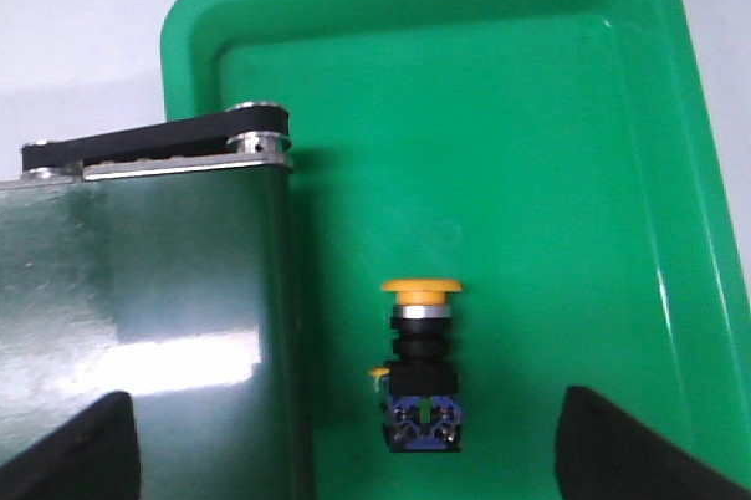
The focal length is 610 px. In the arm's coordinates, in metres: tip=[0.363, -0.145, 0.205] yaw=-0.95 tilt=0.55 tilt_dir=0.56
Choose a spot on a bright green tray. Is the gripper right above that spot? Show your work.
Bright green tray: at (506, 139)
Spot straight below the gripper: (349, 405)
Gap right in the image ≈ 0.088 m
Gap up in the image ≈ 0.136 m
Image right, in the arm's axes = (cos(yaw), sin(yaw)) = (cos(-0.95), sin(-0.95)) = (0.582, -0.813)
Image up, in the arm's axes = (-sin(yaw), cos(yaw)) = (0.813, 0.582)
Move = gap right * image right + gap up * image up = 0.088 * (0.582, -0.813) + 0.136 * (0.813, 0.582) = (0.162, 0.008) m
Goal = tip + move = (0.363, -0.145) + (0.162, 0.008) = (0.525, -0.137) m
Length of the move = sqrt(0.162^2 + 0.008^2) = 0.162 m
Lined up (within 0.02 m)? 0.162 >= 0.02, so no
